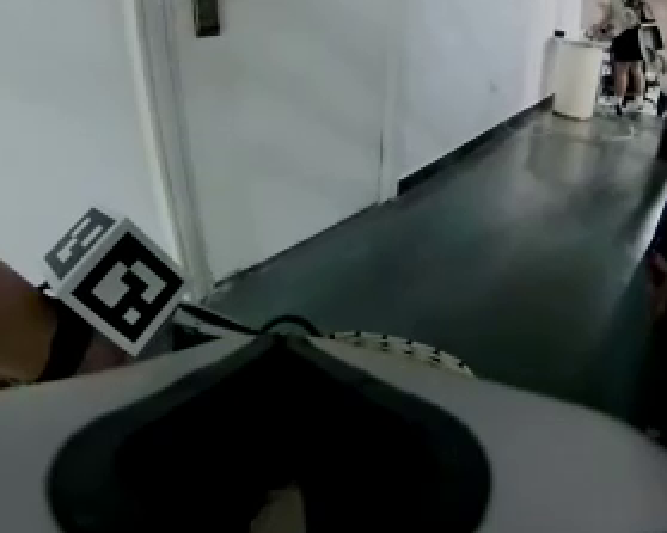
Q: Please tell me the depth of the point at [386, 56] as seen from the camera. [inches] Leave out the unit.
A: 49.3
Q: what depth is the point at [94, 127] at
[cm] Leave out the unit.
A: 67.2
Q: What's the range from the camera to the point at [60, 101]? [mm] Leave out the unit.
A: 589
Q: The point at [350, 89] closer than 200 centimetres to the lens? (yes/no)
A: Yes.
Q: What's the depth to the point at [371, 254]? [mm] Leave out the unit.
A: 1364
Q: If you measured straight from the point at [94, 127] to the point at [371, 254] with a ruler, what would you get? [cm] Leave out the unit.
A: 101.5
